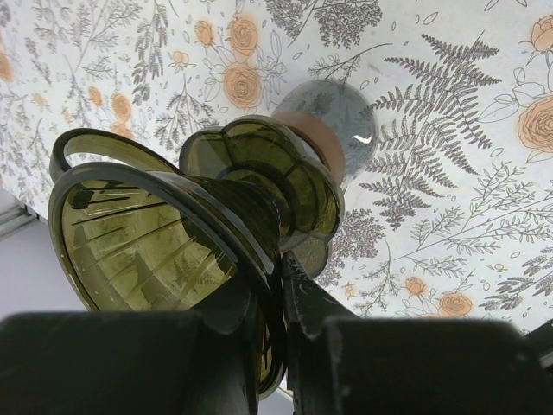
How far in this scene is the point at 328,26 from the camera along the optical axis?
0.252 metres

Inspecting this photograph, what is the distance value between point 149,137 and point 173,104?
0.059m

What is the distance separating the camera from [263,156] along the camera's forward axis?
0.161 m

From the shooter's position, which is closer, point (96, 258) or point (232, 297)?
point (232, 297)

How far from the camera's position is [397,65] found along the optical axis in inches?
9.65

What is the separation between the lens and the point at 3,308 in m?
0.518

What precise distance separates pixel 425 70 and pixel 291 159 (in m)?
0.150

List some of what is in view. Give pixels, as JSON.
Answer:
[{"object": "olive-green transparent dripper", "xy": [147, 242]}, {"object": "grey carafe", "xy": [333, 130]}]

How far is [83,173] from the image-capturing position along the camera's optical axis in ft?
0.358

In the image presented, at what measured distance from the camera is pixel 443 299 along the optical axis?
0.319 m

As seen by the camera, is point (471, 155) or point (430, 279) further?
point (430, 279)

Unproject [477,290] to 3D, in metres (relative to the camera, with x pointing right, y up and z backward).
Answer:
(0.179, -0.071, -0.299)

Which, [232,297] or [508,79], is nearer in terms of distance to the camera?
[232,297]

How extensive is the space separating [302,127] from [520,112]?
6.17 inches

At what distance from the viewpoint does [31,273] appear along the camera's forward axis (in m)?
0.571

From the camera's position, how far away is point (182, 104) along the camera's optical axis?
340 mm

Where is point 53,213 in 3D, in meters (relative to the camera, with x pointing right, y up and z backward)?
(-0.087, -0.001, -0.129)

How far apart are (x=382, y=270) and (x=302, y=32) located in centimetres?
22.6
